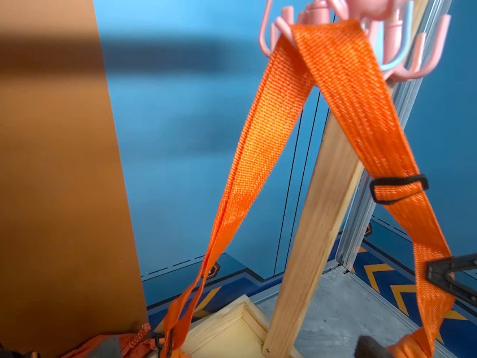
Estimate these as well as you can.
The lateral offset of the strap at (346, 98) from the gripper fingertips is 0.060 m to the right.
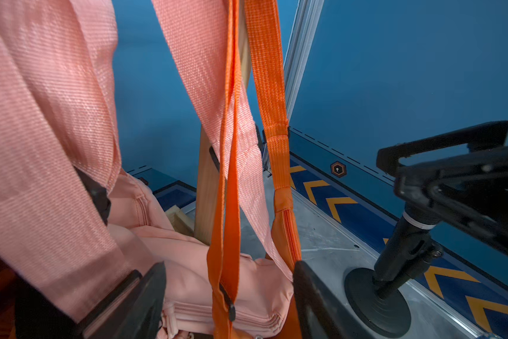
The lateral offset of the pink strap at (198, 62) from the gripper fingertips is 0.017 m to the left.
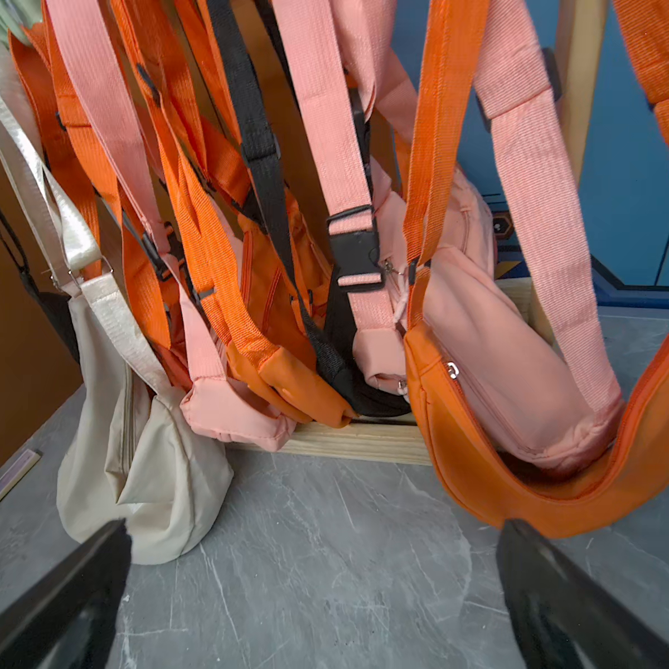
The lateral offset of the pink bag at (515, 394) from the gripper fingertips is 0.172 m to the right.
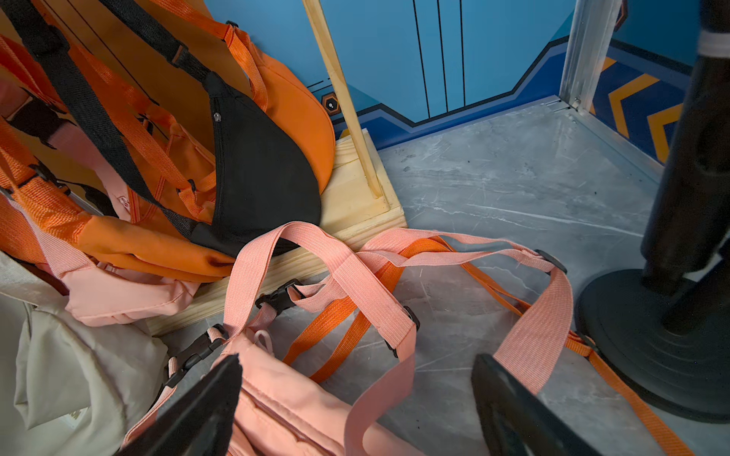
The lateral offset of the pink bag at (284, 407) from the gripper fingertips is 0.064 m to the left.
